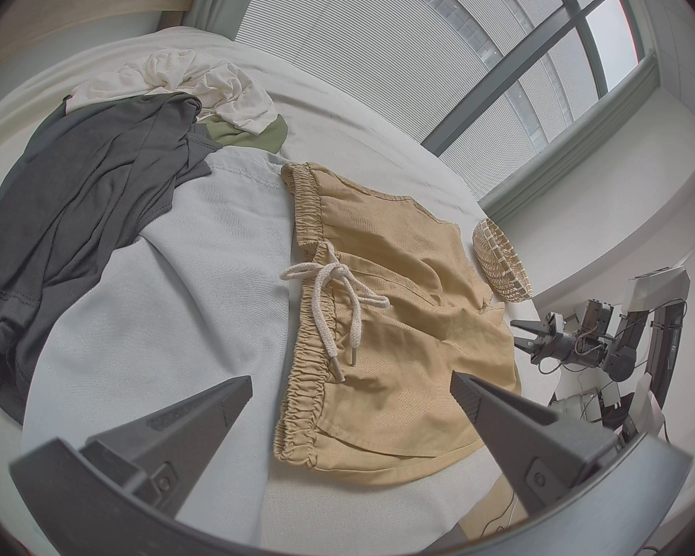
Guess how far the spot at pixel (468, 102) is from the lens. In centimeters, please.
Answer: 99.5cm
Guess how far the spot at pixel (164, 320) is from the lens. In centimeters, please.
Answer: 10.7cm
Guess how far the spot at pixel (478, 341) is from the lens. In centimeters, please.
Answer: 28.9cm
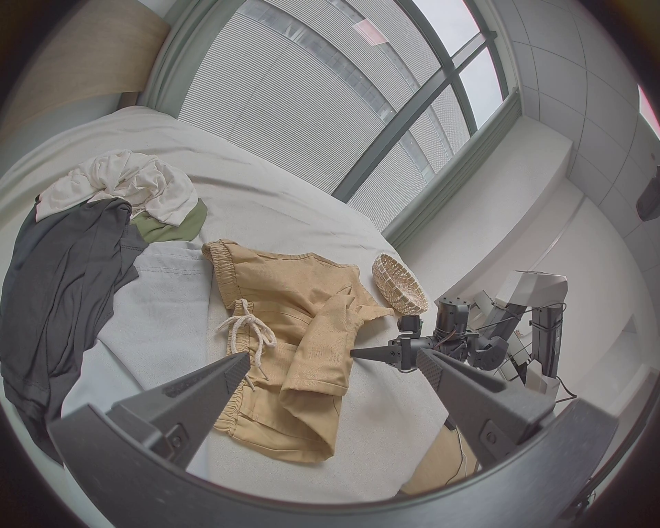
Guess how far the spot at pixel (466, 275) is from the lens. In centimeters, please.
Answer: 165.0cm
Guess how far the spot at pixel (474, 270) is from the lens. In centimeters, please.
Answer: 164.8cm
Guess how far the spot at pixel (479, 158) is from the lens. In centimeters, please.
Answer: 142.6cm
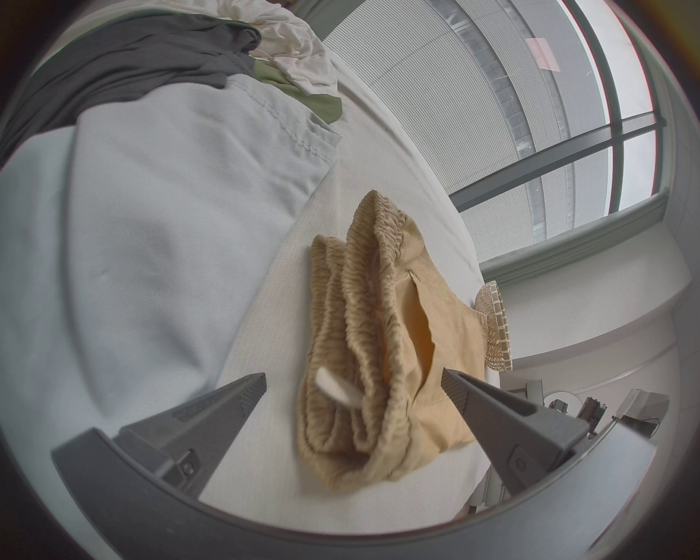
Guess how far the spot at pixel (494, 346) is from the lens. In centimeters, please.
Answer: 38.2cm
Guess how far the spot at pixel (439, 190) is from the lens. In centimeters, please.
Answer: 76.0cm
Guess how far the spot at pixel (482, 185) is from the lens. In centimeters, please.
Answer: 109.2cm
